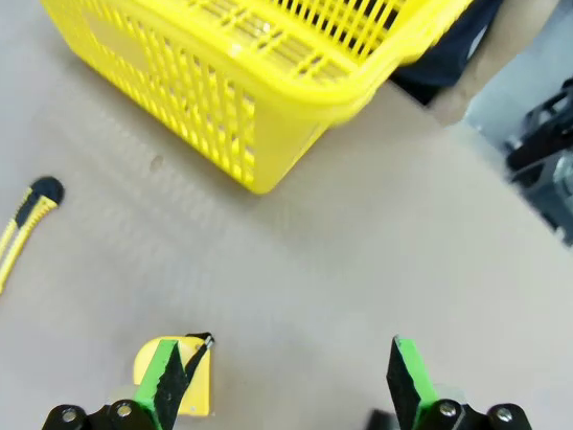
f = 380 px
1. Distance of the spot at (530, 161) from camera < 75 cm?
No
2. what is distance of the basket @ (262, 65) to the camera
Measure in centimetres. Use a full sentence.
The basket @ (262, 65) is at a depth of 13.7 cm.
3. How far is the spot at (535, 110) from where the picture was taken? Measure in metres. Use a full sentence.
The distance between the lens and the spot at (535, 110) is 1.697 m.
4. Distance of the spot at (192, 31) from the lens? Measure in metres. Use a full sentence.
The spot at (192, 31) appears at a camera distance of 0.141 m.
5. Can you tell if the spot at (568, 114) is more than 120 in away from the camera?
No
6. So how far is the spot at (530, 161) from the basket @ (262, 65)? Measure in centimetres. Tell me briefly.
Straight-line distance, the spot at (530, 161) to the basket @ (262, 65): 176.3 cm.
